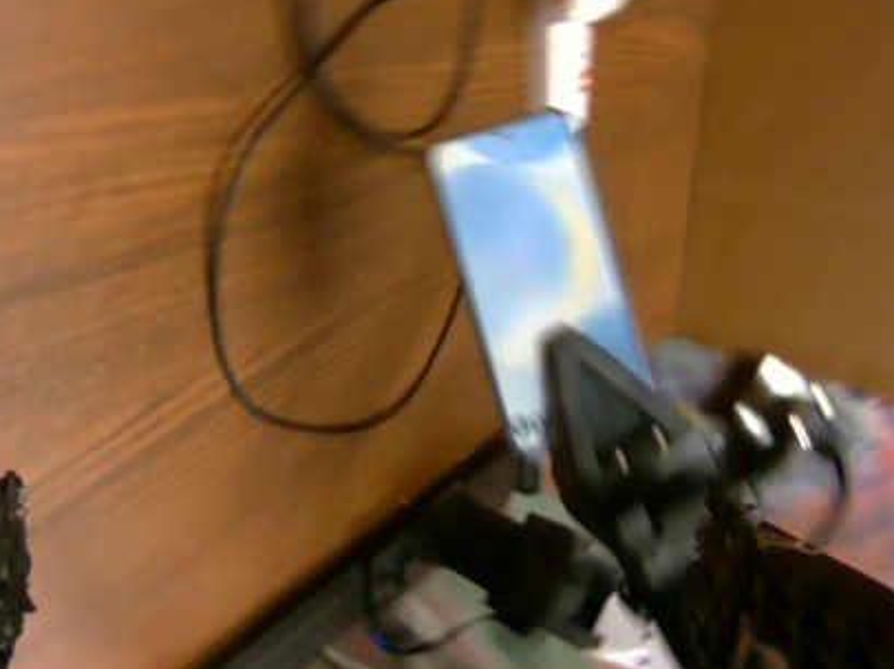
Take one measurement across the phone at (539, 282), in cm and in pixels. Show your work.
Physical size ≈ 7.5 cm
Edges: (470, 303), (616, 260)
Size in the image = √((616 - 470)² + (303 - 260)²) = 152 px
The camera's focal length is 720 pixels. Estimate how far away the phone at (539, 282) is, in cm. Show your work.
Distance from the camera = focal length × physical size / size in the image = 720 × 7.5 / 152 = 35.5 cm
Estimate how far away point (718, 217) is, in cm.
93.8
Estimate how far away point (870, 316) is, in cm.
85.4
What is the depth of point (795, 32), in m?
0.81
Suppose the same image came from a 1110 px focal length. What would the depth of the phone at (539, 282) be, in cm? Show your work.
Distance from the camera = focal length × physical size / size in the image = 1110 × 7.5 / 152 = 54.8 cm
